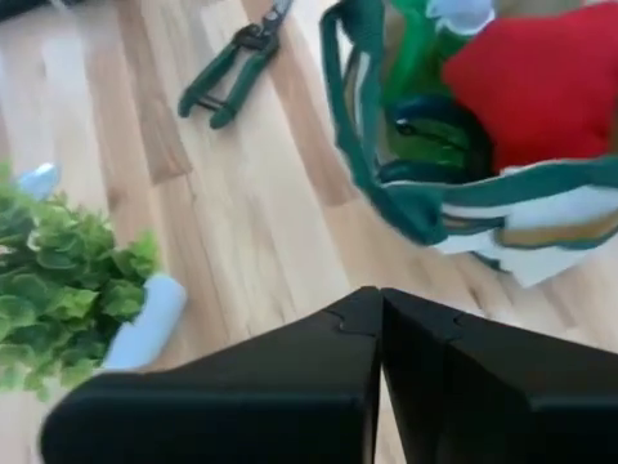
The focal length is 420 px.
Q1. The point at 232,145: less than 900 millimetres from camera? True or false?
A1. true

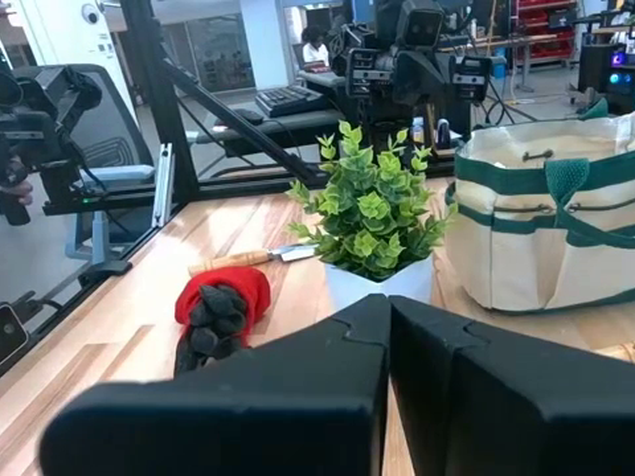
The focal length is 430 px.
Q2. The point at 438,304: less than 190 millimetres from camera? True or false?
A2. false

